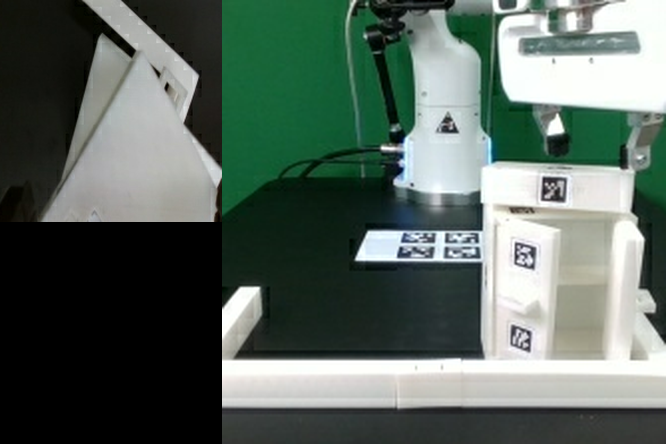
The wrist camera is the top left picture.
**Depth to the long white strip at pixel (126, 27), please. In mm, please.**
216 millimetres

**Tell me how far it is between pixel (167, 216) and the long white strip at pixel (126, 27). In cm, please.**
14.9 centimetres

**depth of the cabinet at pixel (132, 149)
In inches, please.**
3.7 inches

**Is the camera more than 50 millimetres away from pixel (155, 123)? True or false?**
true

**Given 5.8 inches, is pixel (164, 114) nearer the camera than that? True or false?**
true

